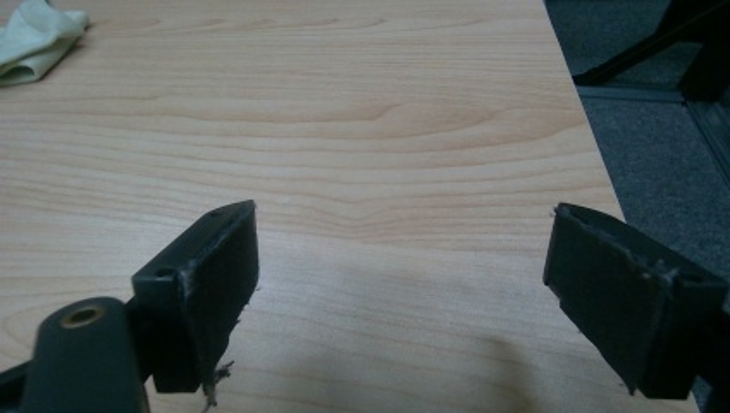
[request] Give me the range from the camera to point (264, 114). [cm]
[reply] 19.7
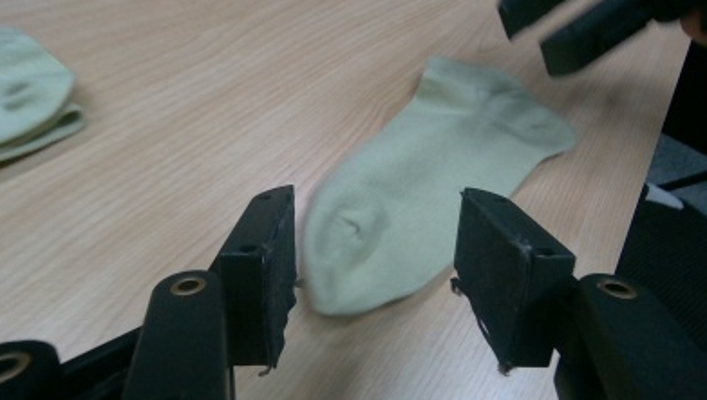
[request] Give me the range from the camera to point (172, 163). [cm]
[reply] 17.4
